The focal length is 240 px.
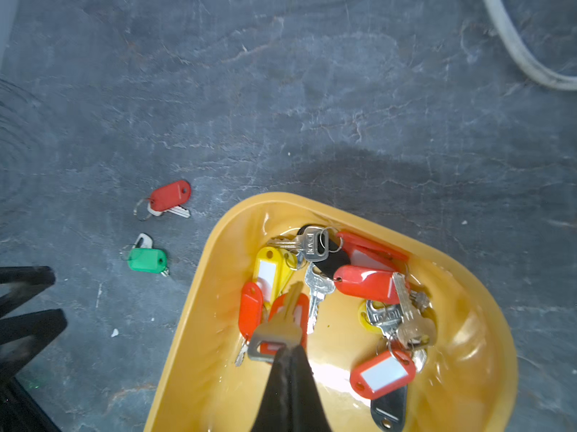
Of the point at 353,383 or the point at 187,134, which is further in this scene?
the point at 187,134

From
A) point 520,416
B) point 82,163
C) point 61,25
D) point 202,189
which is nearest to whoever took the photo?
point 520,416

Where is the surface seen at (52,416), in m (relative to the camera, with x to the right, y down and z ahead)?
(-0.280, 0.223, 0.289)

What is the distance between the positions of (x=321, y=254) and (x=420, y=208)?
0.255ft

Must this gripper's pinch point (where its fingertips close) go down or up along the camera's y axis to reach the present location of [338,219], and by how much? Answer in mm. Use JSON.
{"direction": "up", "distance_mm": 49}

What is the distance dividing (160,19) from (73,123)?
16.5 centimetres

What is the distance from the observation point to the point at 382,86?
18.6cm

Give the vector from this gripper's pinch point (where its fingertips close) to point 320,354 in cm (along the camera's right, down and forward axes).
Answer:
(2.3, 4.9, 9.1)

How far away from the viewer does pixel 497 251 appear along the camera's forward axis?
0.516 ft

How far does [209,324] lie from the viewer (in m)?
0.174

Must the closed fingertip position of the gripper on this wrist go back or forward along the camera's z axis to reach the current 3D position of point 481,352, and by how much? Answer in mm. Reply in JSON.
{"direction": "forward", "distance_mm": 21}

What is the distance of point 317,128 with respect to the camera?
7.90 inches

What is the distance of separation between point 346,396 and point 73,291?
31.9 centimetres

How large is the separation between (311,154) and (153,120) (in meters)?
0.181

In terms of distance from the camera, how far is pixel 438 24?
175 mm

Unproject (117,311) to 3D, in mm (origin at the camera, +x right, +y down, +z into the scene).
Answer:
(-186, 97, 264)

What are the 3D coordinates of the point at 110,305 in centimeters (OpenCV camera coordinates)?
(-19.6, 9.2, 26.8)

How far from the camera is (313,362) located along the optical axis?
188mm

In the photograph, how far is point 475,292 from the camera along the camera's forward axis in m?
0.105

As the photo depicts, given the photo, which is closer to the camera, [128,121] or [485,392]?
[485,392]

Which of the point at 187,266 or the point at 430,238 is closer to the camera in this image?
the point at 430,238

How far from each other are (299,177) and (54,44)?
1.284 ft

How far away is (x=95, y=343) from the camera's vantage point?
27.3 cm

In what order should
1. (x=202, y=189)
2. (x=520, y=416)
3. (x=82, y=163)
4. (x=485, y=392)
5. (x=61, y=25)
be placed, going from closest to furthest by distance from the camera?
1. (x=485, y=392)
2. (x=520, y=416)
3. (x=202, y=189)
4. (x=82, y=163)
5. (x=61, y=25)

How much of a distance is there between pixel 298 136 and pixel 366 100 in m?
0.059

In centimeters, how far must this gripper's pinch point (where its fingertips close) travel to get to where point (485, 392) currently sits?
9.2

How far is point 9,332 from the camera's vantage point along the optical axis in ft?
0.450
